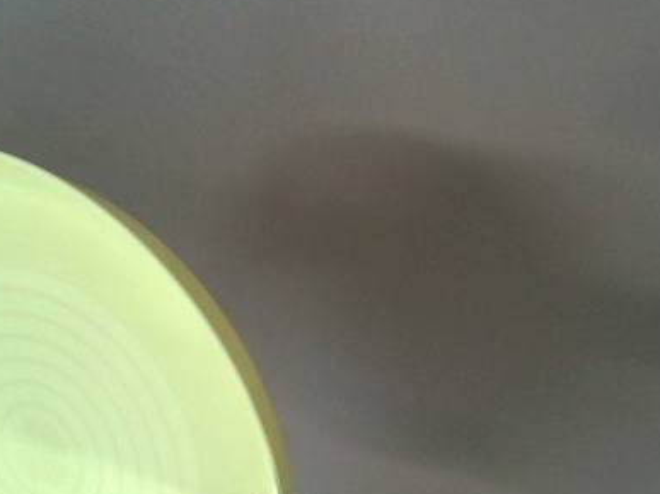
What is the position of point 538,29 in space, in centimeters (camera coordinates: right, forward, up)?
(8.8, 28.5, 9.1)

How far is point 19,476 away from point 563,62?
10.33 inches

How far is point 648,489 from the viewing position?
1.172ft

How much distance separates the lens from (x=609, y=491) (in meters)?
0.37

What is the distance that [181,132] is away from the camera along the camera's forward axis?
362mm

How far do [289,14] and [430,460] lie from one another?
0.27 m

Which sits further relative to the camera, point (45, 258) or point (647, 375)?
point (647, 375)

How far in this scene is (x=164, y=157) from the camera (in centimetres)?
37.2

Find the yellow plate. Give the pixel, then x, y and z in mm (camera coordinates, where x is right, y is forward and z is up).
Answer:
(26, 436), at (-94, 199, -59)

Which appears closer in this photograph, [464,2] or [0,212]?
[0,212]

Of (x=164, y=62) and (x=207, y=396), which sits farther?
(x=164, y=62)

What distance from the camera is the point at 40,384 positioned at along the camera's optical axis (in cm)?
19.1

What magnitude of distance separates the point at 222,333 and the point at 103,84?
261 millimetres

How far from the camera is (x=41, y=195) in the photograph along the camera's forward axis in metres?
0.17

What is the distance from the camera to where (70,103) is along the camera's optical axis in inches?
14.88

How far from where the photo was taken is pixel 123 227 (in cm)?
15.0

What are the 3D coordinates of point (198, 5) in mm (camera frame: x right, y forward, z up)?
(-64, 331, 116)

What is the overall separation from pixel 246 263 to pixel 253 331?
46 millimetres
